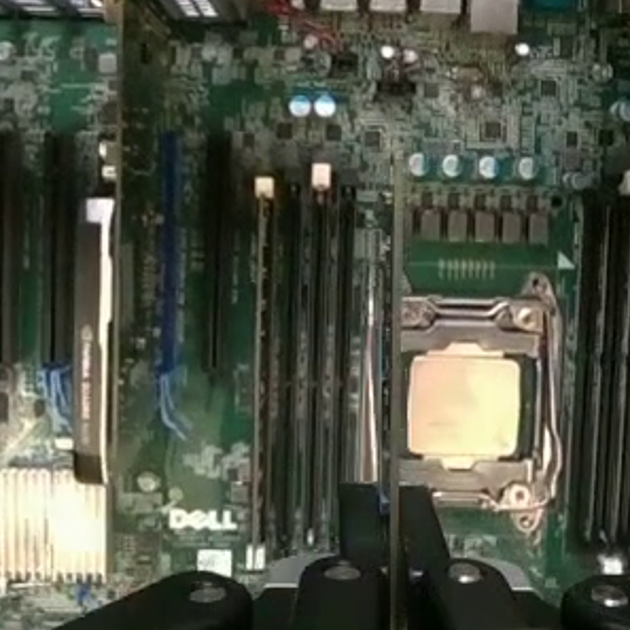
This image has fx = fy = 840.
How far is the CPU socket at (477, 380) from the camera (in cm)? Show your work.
Actual size ≈ 8.0 cm
Opposite edges: (476, 505), (479, 299)
Size in the image = √((479 - 476)² + (505 - 299)²) = 206 px
Depth = focal length × actual size / size in the image = 840 × 8.0 / 206 = 32.6 cm
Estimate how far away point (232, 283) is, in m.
0.323
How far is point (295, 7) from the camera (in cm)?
30.8
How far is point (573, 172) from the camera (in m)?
0.318
